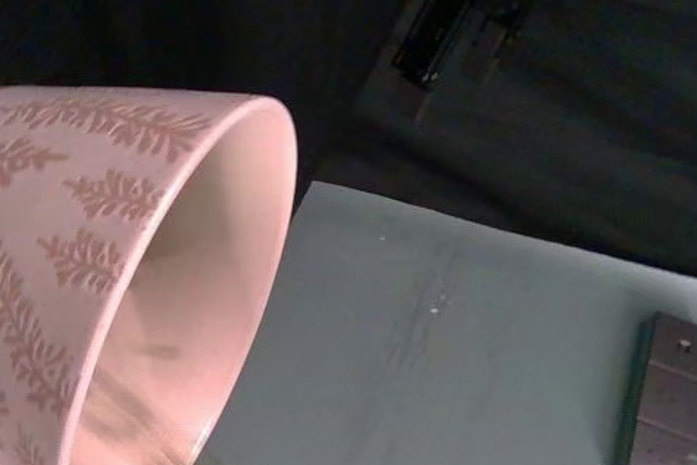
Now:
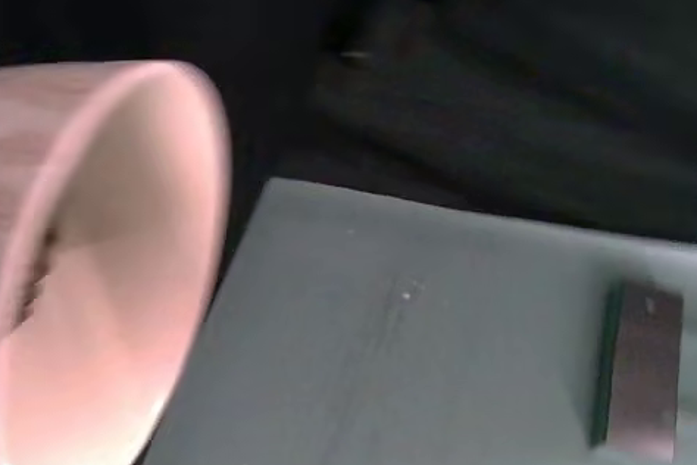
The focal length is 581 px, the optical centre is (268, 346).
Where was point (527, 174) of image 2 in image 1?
[570, 198]
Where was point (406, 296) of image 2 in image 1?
[434, 311]
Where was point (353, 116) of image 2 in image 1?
[397, 124]
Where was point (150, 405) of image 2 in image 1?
[195, 436]
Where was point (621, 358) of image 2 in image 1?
[649, 394]
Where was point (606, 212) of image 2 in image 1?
[648, 244]
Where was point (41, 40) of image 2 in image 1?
[115, 47]
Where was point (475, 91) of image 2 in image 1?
[525, 109]
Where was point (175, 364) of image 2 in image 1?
[223, 393]
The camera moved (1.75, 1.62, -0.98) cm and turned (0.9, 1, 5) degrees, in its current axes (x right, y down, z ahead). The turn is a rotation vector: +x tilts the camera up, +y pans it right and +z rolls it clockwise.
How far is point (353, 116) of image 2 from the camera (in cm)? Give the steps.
Same point in image 1: (397, 124)
Lens distortion: small
Without the rotation = (397, 124) rotated by (-0.9, -1, -5) degrees = (366, 125)
Shift in x = 366 − 353 = 13 px
Pixels from centre = 366 − 268 = 98 px
Depth = (focal length × move right − pixels from centre × move ahead) / shift = (581 × 1.75 − 98 × (-0.98)) / 13 = (1016.75 − (-96.04)) / 13 = 1112.79 / 13 = 85.6 cm
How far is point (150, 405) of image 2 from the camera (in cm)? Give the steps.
Same point in image 1: (195, 436)
Lens distortion: small
Without the rotation = (195, 436) rotated by (-0.9, -1, -5) degrees = (193, 452)
Shift in y = 452 − 405 = 47 px
Pixels from centre = 452 − 346 = 106 px
Depth = (focal length × move down − pixels from centre × move ahead) / shift = (581 × 1.62 − 106 × (-0.98)) / 47 = (941.22 − (-103.88)) / 47 = 1045.1 / 47 = 22.2 cm
